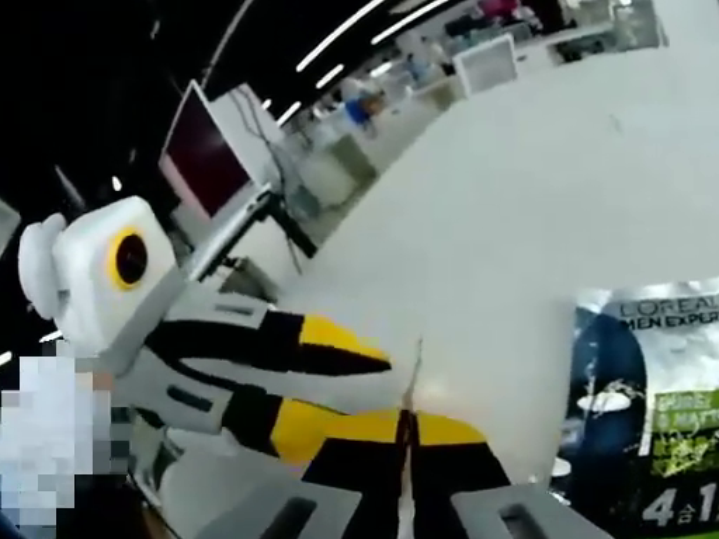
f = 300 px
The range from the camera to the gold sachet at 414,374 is 17.8 centimeters.
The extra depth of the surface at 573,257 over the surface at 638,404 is 8.6 centimeters.
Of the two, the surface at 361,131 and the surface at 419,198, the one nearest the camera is the surface at 419,198.
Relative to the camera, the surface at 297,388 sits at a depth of 25.1 centimeters.
